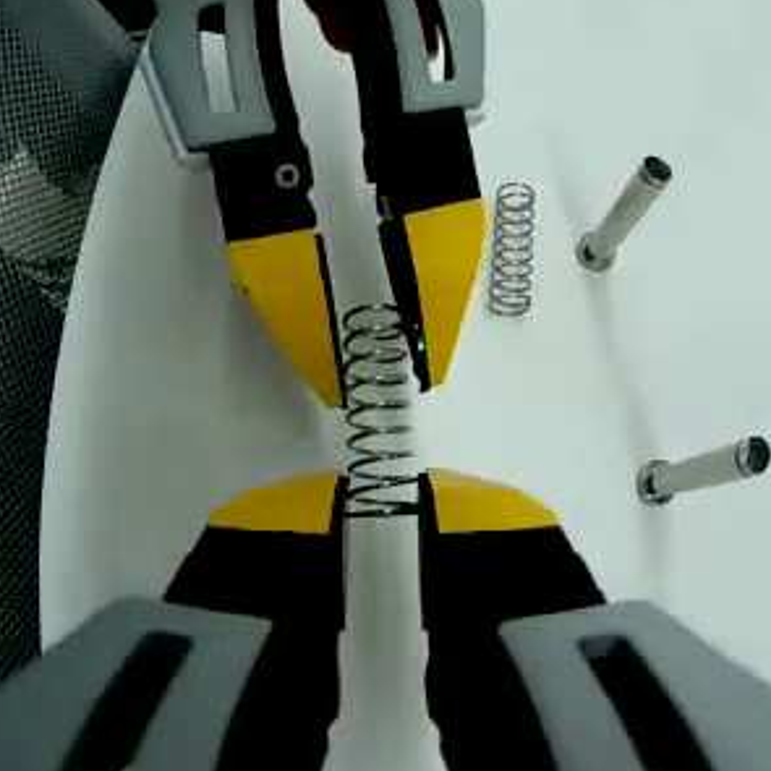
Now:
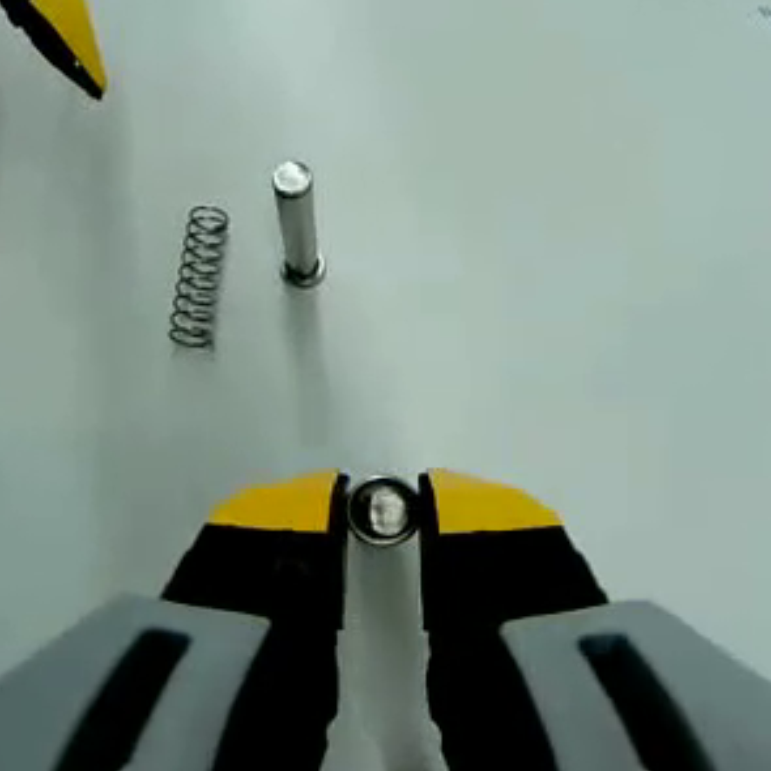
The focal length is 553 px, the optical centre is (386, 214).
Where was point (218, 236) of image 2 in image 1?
[520, 211]
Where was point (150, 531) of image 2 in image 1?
hidden
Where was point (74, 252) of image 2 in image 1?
[365, 206]
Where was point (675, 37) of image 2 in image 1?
out of view
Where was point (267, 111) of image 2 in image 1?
[542, 104]
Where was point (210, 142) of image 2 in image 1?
[494, 123]
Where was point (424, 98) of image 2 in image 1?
[668, 118]
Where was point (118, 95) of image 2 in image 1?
hidden
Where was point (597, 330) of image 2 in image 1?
out of view
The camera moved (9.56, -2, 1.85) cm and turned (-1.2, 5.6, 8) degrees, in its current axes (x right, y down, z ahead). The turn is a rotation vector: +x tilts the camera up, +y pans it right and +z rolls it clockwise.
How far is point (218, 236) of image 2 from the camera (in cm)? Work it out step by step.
Same point in image 1: (520, 211)
Lens distortion: small
Corrected for the turn = (520, 211) rotated by (1.2, -5.6, -8) degrees = (462, 185)
Shift in x = 462 - 218 = 244 px
Pixels from centre = 462 - 386 = 76 px
Depth = (focal length · move right - pixels from centre · move ahead) / shift = (553 · 9.56 - 76 · 1.85) / 244 = (5286.68 - 140.6) / 244 = 5146.08 / 244 = 21.1 cm
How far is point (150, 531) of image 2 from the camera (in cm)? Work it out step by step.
Same point in image 1: hidden, so can't triangulate
Depth ≈ 14.6 cm
